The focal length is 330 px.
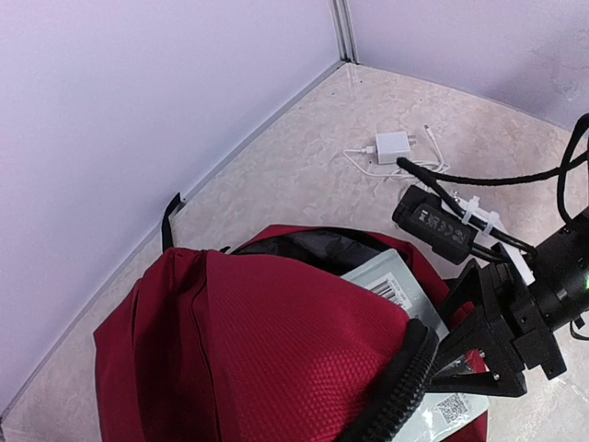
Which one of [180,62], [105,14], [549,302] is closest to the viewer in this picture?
[549,302]

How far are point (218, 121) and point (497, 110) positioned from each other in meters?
0.524

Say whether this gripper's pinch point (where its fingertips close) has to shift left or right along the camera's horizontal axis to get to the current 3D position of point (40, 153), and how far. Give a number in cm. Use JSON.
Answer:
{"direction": "left", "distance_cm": 35.8}

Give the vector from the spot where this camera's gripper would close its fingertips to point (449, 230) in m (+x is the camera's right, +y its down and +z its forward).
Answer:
(0.089, -0.046, 0.082)

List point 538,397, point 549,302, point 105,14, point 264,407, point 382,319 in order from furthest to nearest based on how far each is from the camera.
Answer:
point 105,14
point 538,397
point 549,302
point 382,319
point 264,407

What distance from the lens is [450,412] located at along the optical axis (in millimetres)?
174

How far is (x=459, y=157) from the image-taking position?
1.509 ft

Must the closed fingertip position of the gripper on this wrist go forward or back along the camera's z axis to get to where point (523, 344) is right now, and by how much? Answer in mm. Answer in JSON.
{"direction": "forward", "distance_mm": 50}

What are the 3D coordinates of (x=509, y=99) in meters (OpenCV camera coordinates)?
(0.448, -0.255, 0.545)

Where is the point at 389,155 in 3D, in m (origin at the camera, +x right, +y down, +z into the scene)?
(0.142, -0.100, 0.468)

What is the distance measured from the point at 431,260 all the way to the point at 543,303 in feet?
0.749

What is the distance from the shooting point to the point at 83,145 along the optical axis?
39.9 cm

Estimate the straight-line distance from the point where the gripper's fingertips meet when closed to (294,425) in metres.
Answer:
0.038

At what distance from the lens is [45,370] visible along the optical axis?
413mm

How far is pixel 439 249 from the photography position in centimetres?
18.5

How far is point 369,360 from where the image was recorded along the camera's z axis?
0.078 m

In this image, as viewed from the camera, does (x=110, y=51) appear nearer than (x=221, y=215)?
Yes

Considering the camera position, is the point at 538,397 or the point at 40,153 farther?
the point at 40,153

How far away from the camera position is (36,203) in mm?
371

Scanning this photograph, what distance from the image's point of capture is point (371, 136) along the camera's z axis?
1.745 feet

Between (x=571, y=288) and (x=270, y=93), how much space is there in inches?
24.31

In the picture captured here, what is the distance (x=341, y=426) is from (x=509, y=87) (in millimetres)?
709

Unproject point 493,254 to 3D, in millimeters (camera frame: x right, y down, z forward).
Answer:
(122, 20, 173)

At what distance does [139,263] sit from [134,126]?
22.3 cm

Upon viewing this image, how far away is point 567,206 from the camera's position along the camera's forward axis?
1.175 ft

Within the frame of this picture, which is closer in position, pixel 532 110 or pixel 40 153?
pixel 40 153

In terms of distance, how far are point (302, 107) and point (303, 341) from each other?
615mm
